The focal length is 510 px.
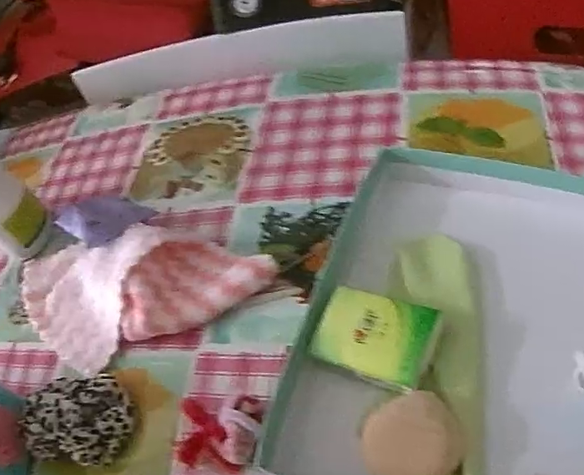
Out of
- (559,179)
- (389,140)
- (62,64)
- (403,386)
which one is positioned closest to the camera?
(403,386)

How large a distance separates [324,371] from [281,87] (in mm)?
295

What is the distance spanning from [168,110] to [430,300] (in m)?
0.347

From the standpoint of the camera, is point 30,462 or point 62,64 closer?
point 30,462

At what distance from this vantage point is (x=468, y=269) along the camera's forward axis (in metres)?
0.297

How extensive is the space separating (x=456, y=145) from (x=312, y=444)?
0.248m

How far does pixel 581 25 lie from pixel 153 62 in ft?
1.552

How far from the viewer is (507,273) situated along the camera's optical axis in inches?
11.69

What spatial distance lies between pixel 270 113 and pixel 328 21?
125 mm

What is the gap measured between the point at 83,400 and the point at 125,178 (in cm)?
23.3

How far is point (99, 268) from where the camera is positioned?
0.361 meters

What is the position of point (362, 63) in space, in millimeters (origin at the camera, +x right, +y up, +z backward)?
(63, 170, -477)

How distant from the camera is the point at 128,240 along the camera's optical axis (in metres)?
0.352

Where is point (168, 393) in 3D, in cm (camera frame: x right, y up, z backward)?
(-8.1, -9.6, -31.1)

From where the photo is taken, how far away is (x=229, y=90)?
50.1 cm

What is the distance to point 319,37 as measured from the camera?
1.660 ft

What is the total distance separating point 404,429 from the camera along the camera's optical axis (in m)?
0.238

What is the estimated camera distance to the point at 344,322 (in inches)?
10.92

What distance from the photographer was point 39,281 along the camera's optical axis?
1.273 feet

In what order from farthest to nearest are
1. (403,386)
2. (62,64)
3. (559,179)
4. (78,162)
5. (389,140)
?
(62,64) > (78,162) > (389,140) > (559,179) > (403,386)

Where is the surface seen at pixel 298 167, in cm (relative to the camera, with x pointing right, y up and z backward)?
(0.4, 5.6, -40.7)

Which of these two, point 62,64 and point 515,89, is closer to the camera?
point 515,89

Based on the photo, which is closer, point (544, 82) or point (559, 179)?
point (559, 179)
